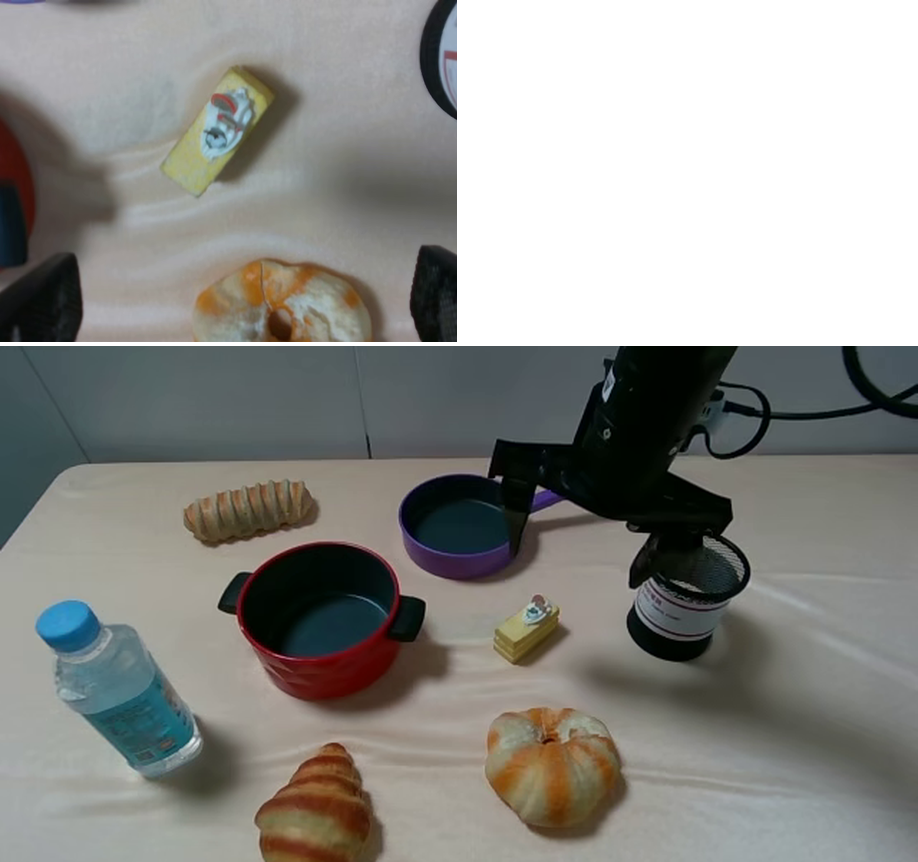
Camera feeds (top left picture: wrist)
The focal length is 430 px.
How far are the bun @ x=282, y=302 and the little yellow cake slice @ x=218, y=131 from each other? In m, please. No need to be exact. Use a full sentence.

The actual distance between the bun @ x=282, y=302 and the little yellow cake slice @ x=218, y=131 is close to 0.11 meters.

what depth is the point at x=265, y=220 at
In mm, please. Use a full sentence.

In camera coordinates, the point at x=265, y=220 has a depth of 257 millimeters.

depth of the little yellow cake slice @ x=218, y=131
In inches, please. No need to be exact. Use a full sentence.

The little yellow cake slice @ x=218, y=131 appears at a camera distance of 8 inches.

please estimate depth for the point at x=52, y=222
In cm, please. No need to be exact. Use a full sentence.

In camera coordinates, the point at x=52, y=222 has a depth of 28 centimeters.

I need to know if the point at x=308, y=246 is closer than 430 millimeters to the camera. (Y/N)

Y

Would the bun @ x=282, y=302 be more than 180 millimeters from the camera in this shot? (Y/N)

Y

